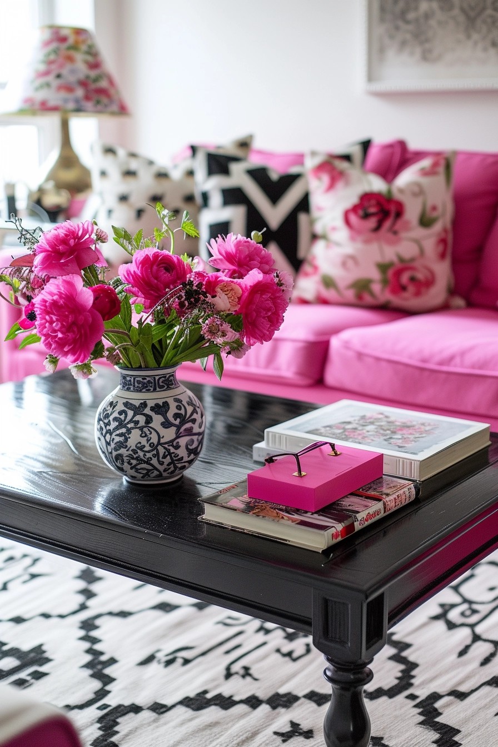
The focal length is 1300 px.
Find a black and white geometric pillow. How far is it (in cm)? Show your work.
Pixel: (258, 203)
Opposite edges: (197, 193), (308, 210)
Apparent span = sqrt((308 - 197)^2 + (210 - 193)^2) = 112 px
Actual span: about 29.8 cm
Depth = focal length * actual span / apparent span = 1300 * 29.8 / 112 = 345.9 cm
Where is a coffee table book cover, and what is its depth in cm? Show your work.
Pixel: (385, 436)
Opposite edges: (267, 429), (488, 444)
Apparent span = sqrt((488 - 267)^2 + (444 - 429)^2) = 222 px
Actual span: about 38.8 cm
Depth = focal length * actual span / apparent span = 1300 * 38.8 / 222 = 227.2 cm
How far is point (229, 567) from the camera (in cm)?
196.8
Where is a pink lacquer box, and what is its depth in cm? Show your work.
Pixel: (315, 477)
Opposite edges: (247, 490), (383, 462)
Apparent span = sqrt((383 - 247)^2 + (490 - 462)^2) = 139 px
Actual span: about 21.7 cm
Depth = focal length * actual span / apparent span = 1300 * 21.7 / 139 = 202.9 cm
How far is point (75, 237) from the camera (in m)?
2.027
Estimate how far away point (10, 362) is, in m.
3.607
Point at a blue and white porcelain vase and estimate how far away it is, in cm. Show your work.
Pixel: (150, 427)
Opposite edges: (148, 484), (150, 369)
Apparent span = sqrt((150 - 148)^2 + (484 - 369)^2) = 115 px
Actual span: about 19.0 cm
Depth = focal length * actual span / apparent span = 1300 * 19.0 / 115 = 214.8 cm
